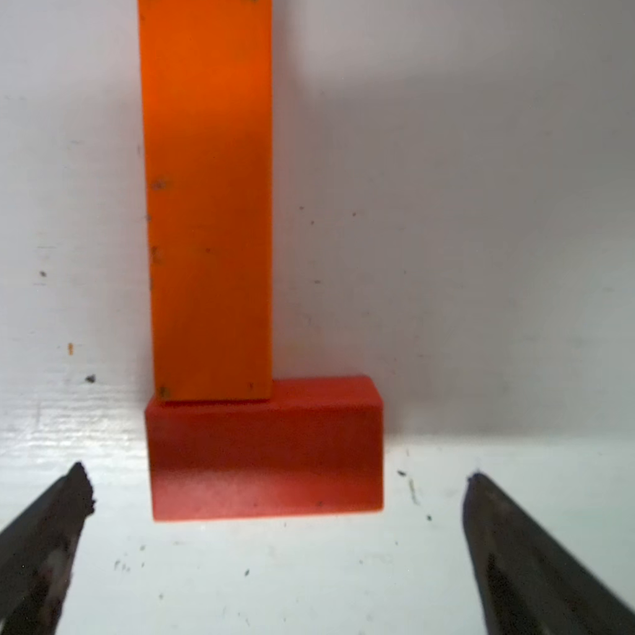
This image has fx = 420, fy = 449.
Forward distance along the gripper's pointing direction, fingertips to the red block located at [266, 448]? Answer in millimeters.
~13 millimeters
